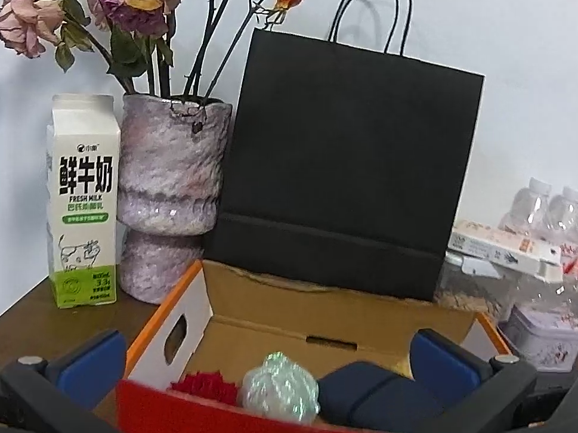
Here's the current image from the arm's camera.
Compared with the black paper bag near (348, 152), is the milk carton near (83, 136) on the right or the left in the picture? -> left
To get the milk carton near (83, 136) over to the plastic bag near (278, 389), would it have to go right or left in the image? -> right
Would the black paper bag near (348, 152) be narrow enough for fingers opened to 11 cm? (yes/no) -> no
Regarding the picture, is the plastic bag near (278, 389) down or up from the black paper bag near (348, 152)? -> down
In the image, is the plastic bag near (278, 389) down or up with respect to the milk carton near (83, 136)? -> down
